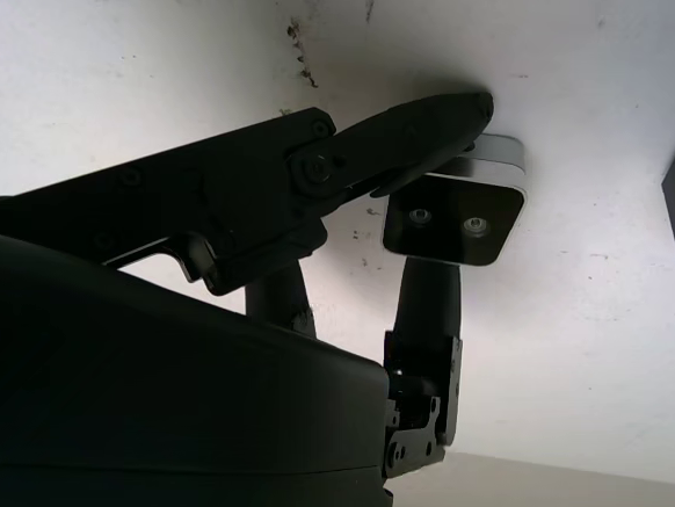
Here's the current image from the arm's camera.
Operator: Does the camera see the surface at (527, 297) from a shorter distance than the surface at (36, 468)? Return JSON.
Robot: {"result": false}
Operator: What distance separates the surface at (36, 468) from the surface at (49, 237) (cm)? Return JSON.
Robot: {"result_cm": 3.5}
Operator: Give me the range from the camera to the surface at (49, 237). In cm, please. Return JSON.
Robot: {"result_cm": 6.9}
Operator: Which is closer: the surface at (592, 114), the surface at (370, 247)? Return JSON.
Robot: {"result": "surface at (592, 114)"}
